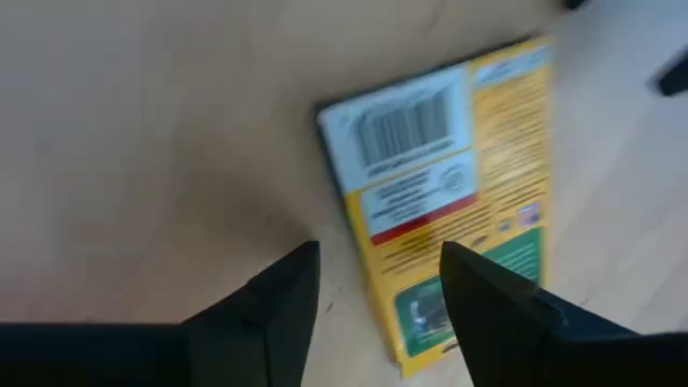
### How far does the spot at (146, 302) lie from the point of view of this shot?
0.102 m.

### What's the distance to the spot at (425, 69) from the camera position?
0.106 m.

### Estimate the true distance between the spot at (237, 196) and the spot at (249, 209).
0.005 m.

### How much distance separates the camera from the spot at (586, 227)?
0.156 m.

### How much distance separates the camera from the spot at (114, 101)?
0.083 m.

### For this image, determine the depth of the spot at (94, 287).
0.095 m.

